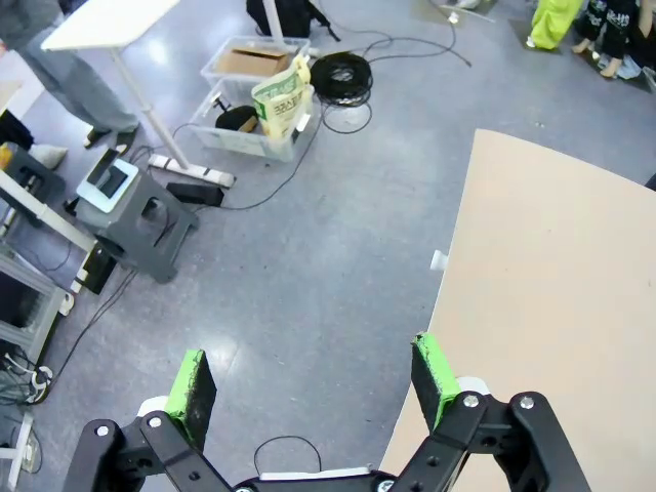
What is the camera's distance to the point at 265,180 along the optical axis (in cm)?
169.4

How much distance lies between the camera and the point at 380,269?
4.727 ft

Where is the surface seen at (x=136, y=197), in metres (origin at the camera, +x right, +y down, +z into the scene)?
(-0.727, -0.204, 1.283)

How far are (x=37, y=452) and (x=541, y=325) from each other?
2.285 meters

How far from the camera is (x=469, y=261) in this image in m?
0.443

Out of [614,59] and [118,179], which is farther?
[614,59]

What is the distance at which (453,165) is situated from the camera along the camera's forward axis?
1575 millimetres

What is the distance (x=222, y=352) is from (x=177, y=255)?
51.6cm

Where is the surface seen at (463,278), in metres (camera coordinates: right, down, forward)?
(0.168, 0.034, 0.436)

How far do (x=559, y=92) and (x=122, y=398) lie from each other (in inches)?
107.56

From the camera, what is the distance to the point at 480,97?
1.724 meters

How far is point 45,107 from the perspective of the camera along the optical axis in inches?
100.69

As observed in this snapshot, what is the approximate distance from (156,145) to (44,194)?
91.5 cm

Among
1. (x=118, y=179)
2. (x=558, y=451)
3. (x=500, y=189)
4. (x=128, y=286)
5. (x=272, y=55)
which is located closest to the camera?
(x=558, y=451)

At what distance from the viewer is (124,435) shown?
0.086 metres

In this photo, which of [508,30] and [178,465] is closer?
[178,465]

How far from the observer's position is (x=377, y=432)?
1.202 m
